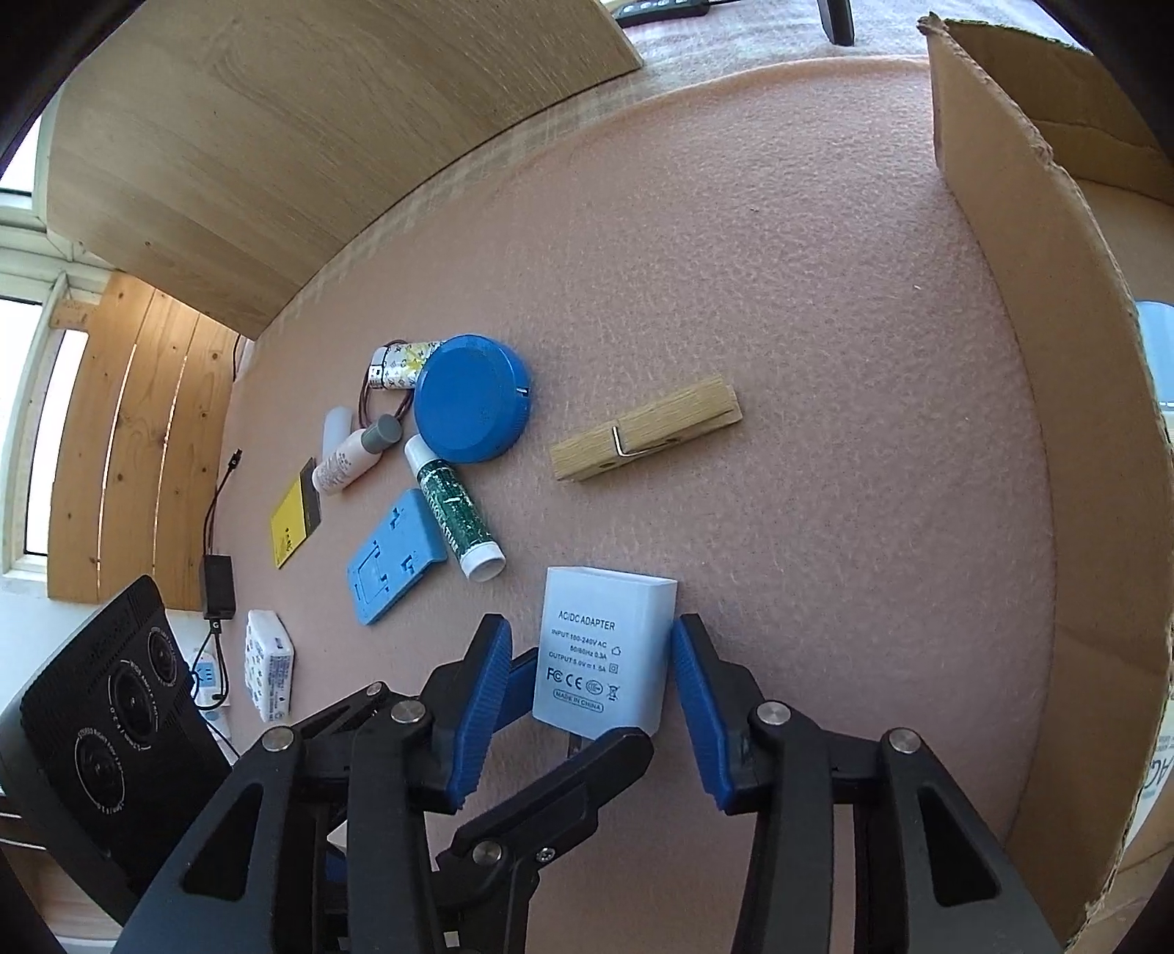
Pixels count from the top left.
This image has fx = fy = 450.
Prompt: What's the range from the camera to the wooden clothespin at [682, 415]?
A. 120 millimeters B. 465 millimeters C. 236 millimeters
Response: A

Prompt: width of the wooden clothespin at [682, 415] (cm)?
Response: 1.3 centimeters

